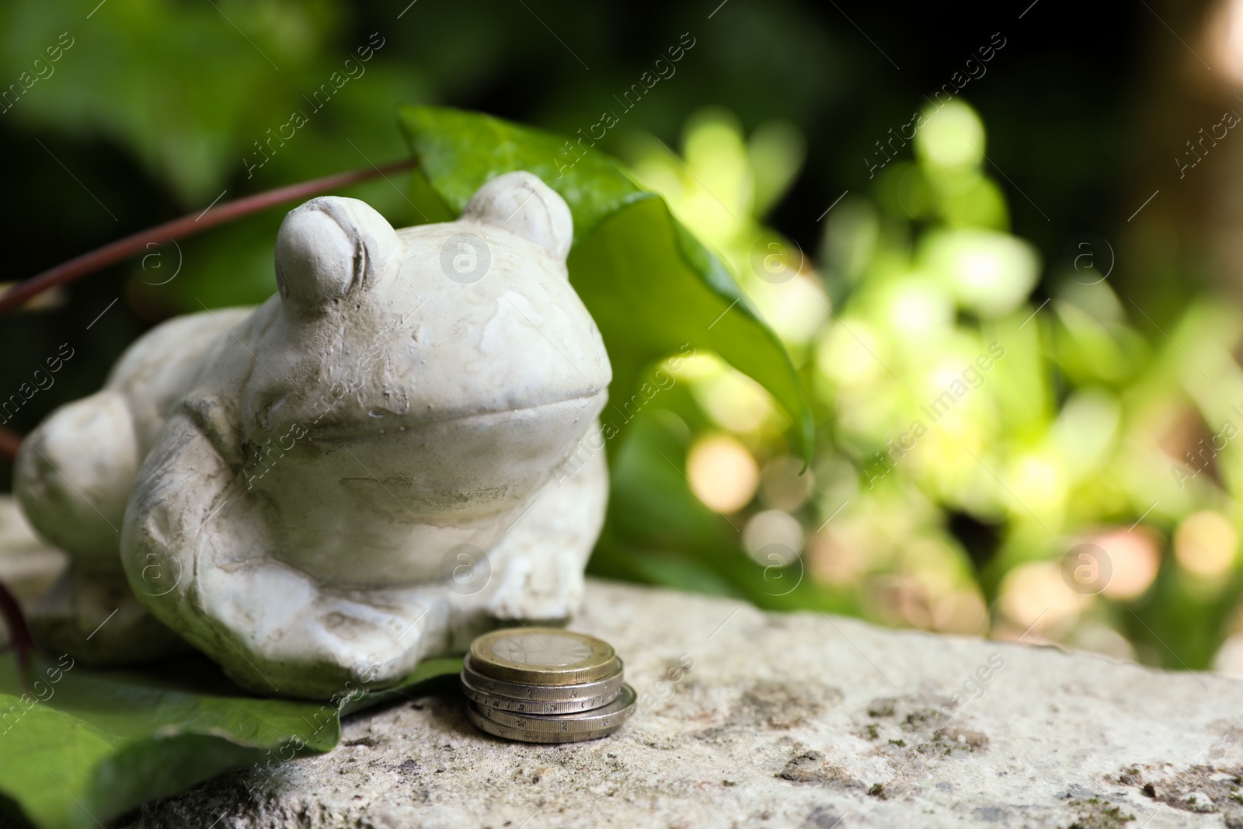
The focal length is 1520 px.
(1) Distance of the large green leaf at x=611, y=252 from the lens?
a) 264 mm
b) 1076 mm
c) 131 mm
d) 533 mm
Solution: a)
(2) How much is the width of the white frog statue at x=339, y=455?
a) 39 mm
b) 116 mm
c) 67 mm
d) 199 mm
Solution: c)
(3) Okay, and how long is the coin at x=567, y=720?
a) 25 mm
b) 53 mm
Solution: a)
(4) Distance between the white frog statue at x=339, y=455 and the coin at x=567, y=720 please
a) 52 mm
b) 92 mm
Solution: a)
